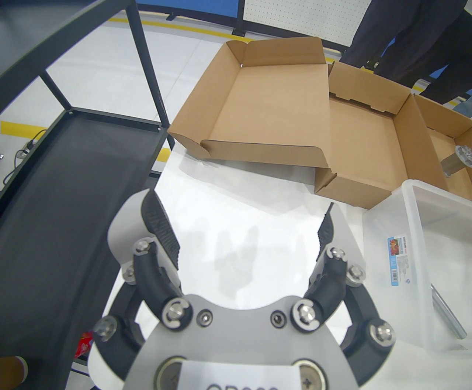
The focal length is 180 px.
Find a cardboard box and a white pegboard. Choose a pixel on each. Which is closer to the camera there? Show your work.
Cardboard box: at (258, 105), depth: about 34.4 cm
White pegboard: at (333, 20), depth: about 131.2 cm
Comparison: 34.4 < 131.2
Closer to the camera: cardboard box
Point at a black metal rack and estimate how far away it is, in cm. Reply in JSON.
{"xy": [59, 205], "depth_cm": 42.9}
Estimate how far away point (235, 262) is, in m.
0.251
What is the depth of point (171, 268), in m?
0.092
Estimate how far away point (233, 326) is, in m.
0.061
